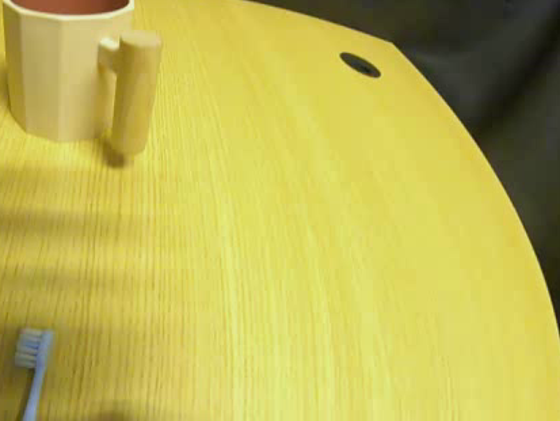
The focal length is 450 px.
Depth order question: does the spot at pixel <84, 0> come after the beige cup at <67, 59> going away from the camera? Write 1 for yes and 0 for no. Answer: 1
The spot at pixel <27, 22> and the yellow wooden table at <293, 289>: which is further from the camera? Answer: yellow wooden table at <293, 289>
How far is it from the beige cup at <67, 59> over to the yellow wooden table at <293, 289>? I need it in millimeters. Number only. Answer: 186
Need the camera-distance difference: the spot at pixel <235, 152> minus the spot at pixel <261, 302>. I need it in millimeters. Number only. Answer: 70
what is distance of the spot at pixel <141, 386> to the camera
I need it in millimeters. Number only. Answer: 169
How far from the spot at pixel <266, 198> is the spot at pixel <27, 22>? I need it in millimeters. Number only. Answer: 181
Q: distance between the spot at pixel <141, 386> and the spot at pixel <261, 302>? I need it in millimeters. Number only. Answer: 81
